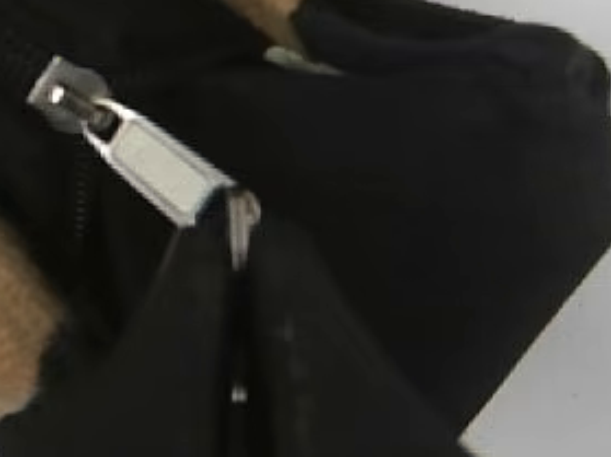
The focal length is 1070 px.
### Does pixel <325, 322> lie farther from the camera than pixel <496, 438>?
No

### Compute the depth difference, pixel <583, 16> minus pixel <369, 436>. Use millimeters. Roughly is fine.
229 millimeters, approximately.

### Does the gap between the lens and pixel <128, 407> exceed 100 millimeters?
No

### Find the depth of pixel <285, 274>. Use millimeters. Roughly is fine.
Close to 105 millimeters.

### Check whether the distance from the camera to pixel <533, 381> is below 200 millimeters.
No

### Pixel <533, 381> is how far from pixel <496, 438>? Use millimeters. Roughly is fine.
Close to 18 millimeters.

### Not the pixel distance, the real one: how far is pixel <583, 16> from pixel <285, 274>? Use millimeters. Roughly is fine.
About 230 millimeters apart.

